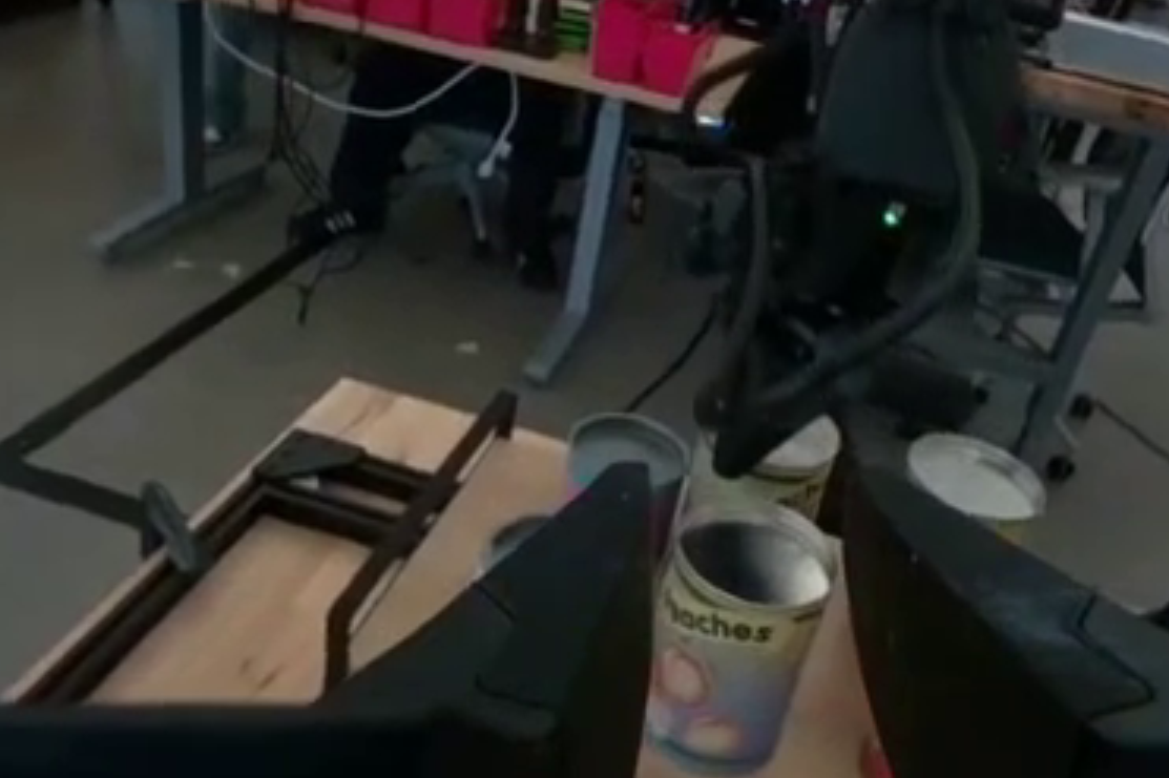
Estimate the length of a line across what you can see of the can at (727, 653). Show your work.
Actual size ≈ 11.6 cm
Endpoints: (695, 771), (769, 504)
Size in the image = √((769 − 695)² + (771 − 504)²) = 277 px
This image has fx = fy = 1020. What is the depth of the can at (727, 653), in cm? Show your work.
Distance from the camera = focal length × actual size / size in the image = 1020 × 11.6 / 277 = 42.7 cm
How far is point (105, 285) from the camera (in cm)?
254.7
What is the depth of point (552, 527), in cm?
8.6
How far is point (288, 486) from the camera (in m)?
0.735
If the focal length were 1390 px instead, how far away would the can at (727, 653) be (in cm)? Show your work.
Distance from the camera = focal length × actual size / size in the image = 1390 × 11.6 / 277 = 58.2 cm
